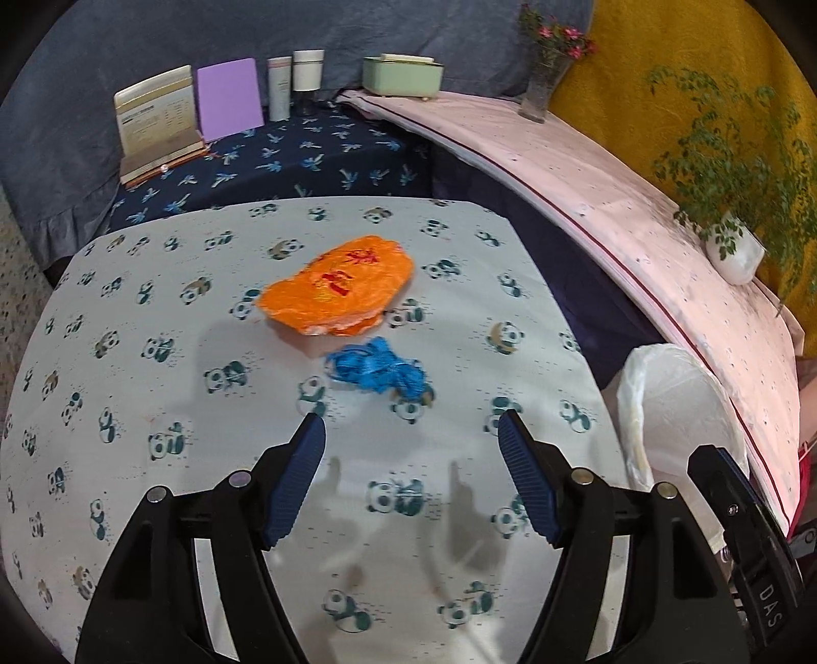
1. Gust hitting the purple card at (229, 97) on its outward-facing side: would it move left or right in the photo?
right
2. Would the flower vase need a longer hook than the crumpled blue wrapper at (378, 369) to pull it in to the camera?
yes
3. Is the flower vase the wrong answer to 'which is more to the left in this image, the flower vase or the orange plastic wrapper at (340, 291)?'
yes
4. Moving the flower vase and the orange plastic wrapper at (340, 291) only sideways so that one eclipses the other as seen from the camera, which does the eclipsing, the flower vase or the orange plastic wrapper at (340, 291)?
the orange plastic wrapper
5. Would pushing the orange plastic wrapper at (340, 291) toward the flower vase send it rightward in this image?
yes
